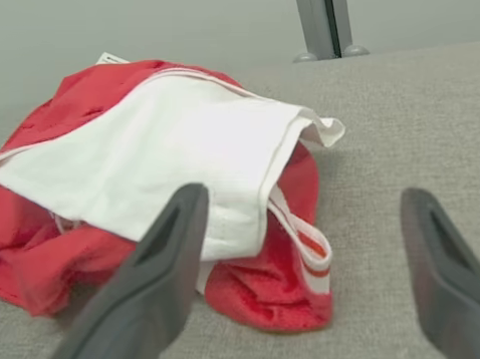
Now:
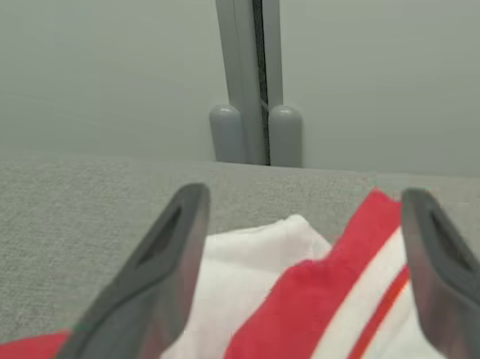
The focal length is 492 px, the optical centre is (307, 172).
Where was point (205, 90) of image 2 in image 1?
[286, 42]
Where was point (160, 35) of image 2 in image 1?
[246, 1]
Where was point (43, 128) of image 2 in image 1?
hidden
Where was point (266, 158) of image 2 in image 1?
hidden
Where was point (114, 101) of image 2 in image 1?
[214, 66]
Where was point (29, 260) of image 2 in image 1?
hidden
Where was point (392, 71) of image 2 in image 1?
out of view
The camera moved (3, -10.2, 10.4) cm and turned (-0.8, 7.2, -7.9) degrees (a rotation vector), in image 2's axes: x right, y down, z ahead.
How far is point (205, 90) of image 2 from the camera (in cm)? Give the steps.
In image 1: (286, 42)
Lens distortion: small
Corrected for the turn = (286, 42) rotated by (0.8, -7.2, 7.9) degrees = (242, 27)
Shift in y = 27 − 90 = -63 px
Pixels from centre = 27 − 172 = -145 px
Depth = (focal length × move down − pixels from centre × move ahead) / shift = (492 × (-10.2) − (-145) × 10.4) / (-63) = (-5018.4 − (-1508)) / (-63) = -3510.4 / (-63) = 55.7 cm
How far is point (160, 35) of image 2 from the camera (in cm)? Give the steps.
In image 1: (246, 1)
Lens distortion: small
Corrected for the turn = (246, 1) rotated by (0.8, -7.2, 7.9) degrees = (207, -22)
Shift in y = -22 − 35 = -57 px
Pixels from centre = -22 − 172 = -194 px
Depth = (focal length × move down − pixels from centre × move ahead) / shift = (492 × (-10.2) − (-194) × 10.4) / (-57) = (-5018.4 − (-2017.6)) / (-57) = -3000.8 / (-57) = 52.6 cm
